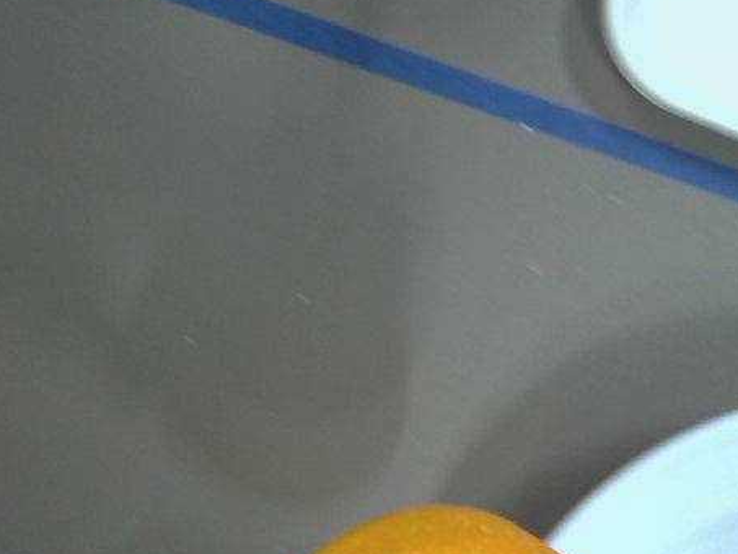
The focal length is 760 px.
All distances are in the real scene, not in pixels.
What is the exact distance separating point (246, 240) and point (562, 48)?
0.376ft

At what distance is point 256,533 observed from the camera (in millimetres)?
233

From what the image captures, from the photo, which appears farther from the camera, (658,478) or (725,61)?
(725,61)

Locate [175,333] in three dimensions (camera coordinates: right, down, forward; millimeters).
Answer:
(-59, 17, 229)

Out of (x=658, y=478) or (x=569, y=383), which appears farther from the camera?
(x=569, y=383)

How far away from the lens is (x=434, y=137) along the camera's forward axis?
23.4cm

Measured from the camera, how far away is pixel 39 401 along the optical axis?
22.7 centimetres

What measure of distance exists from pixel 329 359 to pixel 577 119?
0.108 meters

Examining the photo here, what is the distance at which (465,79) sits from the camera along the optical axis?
23.4 centimetres

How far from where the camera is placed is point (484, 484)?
23.7 cm

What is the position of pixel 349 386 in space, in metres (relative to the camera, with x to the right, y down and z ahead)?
(-0.006, 0.034, 0.234)

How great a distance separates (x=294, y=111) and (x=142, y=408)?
101 millimetres

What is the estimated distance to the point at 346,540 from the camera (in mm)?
141

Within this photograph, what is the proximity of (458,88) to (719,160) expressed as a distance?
0.287 feet

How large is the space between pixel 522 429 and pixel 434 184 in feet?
0.268

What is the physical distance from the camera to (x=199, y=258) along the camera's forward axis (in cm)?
22.9

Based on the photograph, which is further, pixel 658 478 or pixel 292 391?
pixel 292 391

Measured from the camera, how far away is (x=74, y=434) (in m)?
0.228

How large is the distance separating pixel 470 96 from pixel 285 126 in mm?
57

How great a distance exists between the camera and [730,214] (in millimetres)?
242

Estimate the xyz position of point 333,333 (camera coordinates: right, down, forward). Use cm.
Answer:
(-1.1, 1.7, 23.3)
